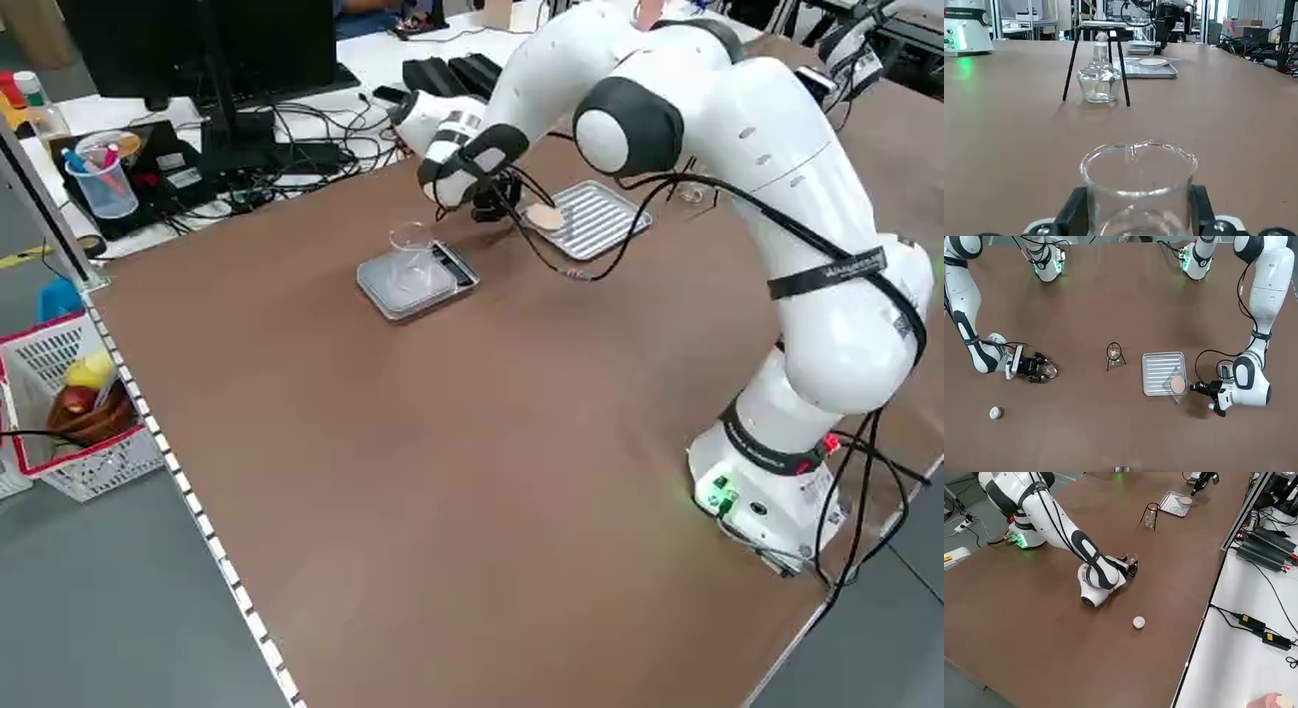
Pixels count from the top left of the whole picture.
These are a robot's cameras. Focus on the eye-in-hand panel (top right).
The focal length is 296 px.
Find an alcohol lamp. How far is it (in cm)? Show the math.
Pixel: (1099, 79)
Edges: (1077, 75), (1112, 65)
Size in pixels = sqrt((1112 - 1077)^2 + (75 - 65)^2) = 36 px
Actual size: about 6.0 cm
Depth = focal length * actual size / size in pixels = 296 * 6.0 / 36 = 49.3 cm
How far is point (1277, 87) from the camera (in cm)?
66.3
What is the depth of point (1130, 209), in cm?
12.8
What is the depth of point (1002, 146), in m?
0.322
